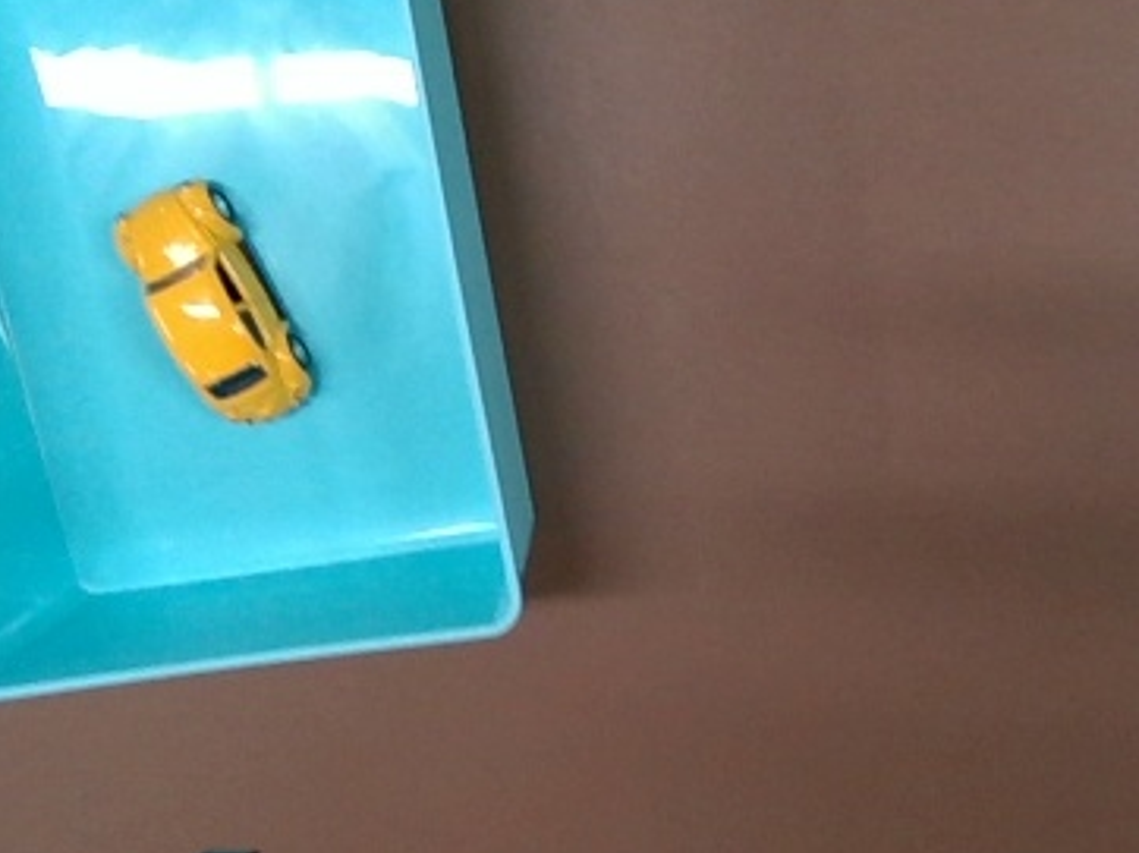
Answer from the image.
Query: With columns numbered from the left edge, is the column shift that would bring the yellow beetle car to the centre negative or positive?
Result: positive
Query: Pushing the yellow beetle car from its right side in the image, would it travel toward the middle or the edge of the photo?
Result: the edge
